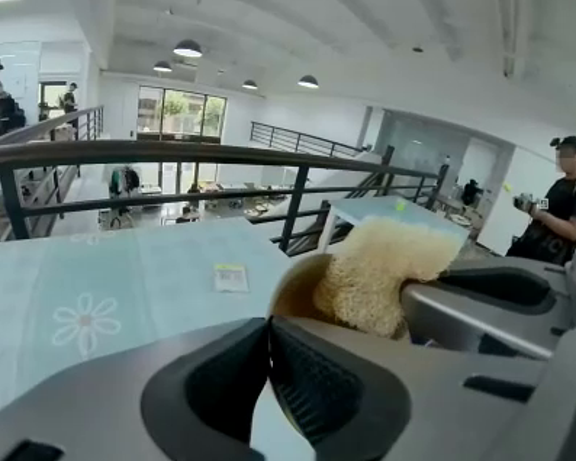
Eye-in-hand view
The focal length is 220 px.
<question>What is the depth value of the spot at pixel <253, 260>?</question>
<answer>About 66.4 centimetres from the camera.</answer>
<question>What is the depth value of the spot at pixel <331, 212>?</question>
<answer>About 139.6 centimetres from the camera.</answer>
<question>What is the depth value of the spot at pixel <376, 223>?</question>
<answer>About 14.3 centimetres from the camera.</answer>
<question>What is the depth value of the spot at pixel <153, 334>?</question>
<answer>About 36.5 centimetres from the camera.</answer>
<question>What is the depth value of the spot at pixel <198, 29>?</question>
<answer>About 364.4 centimetres from the camera.</answer>
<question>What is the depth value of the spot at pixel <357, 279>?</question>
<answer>About 14.0 centimetres from the camera.</answer>
